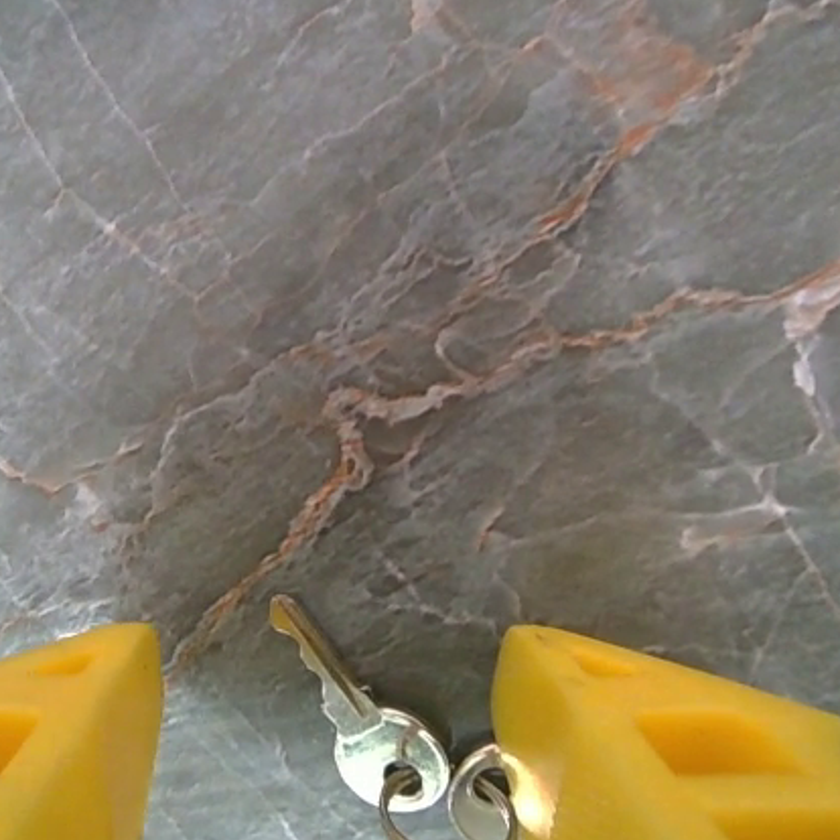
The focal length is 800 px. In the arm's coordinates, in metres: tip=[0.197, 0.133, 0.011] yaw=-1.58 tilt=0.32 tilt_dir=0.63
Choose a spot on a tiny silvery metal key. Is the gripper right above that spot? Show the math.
Tiny silvery metal key: pixel (384, 743)
Where the gripper would land: (334, 659)
Gap right in the image ≈ 0.006 m
Gap up in the image ≈ -0.010 m
Image right, in the arm's axes = (cos(yaw), sin(yaw)) = (cos(-1.58), sin(-1.58)) = (-0.009, -1.000)
Image up, in the arm's axes = (-sin(yaw), cos(yaw)) = (1.000, -0.009)
Move = gap right · image right + gap up · image up = 0.006 · (-0.009, -1.000) + (-0.010) · (1.000, -0.009) = (-0.010, -0.006) m
New position = tip + move = (0.197, 0.133) + (-0.010, -0.006) = (0.187, 0.127) m
Distance to move = √((-0.010)² + (-0.006)²) = 0.012 m
Lined up (within 0.02 m)? 0.012 < 0.02, so yes
